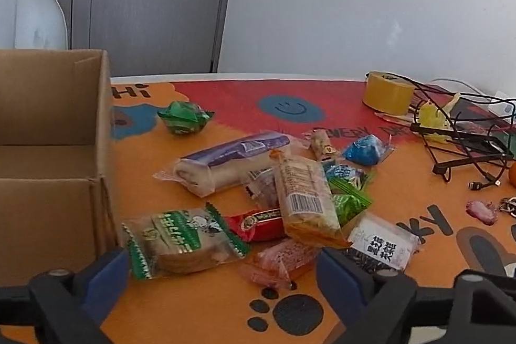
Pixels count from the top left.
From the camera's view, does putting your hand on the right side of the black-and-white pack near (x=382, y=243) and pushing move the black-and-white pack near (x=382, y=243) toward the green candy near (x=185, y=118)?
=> yes
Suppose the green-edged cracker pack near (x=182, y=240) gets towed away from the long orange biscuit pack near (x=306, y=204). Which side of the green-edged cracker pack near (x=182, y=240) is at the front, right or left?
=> left
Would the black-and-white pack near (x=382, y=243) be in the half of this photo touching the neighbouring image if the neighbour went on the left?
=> no
